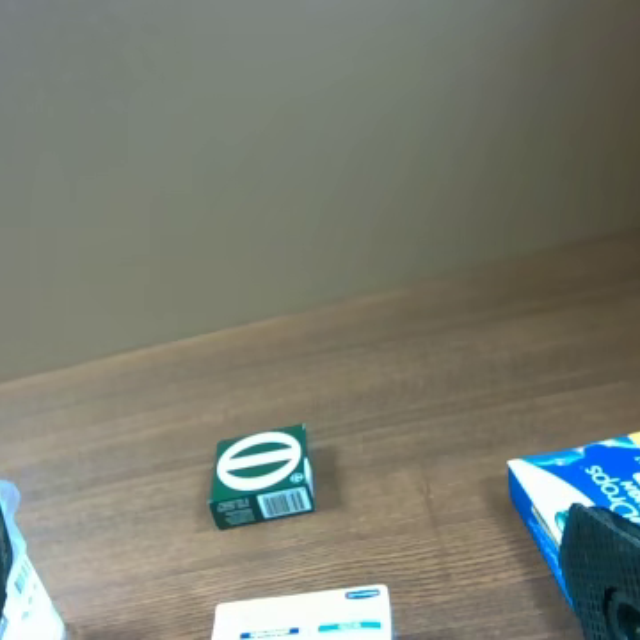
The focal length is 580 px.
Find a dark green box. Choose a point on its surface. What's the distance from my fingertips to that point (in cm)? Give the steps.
Where the fingertips would meet: at (299, 529), depth ~ 9.5 cm
Dark green box: at (260, 473), depth ~ 37.3 cm
Ahead = object depth - fingertip depth = 37.3 - 9.5 = 27.8 cm
Right of the fingertips ~ -2.6 cm
Down from the fingertips ~ 6.6 cm
Distance = sqrt(ahead**2 + right**2 + down**2) = sqrt(27.8**2 + (-2.6)**2 + 6.6**2) = 28.7 cm
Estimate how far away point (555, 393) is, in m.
0.413
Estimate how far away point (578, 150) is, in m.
0.591
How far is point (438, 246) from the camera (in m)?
0.625
